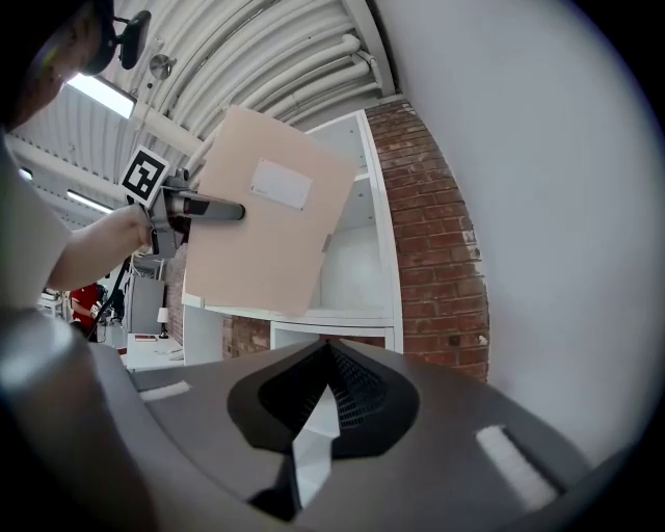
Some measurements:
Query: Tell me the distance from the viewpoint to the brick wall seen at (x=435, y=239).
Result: 51.4 centimeters
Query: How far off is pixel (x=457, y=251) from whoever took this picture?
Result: 47.2 centimeters
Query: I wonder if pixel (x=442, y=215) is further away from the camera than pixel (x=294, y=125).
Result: no
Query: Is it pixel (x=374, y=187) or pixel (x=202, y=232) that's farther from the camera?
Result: pixel (x=374, y=187)
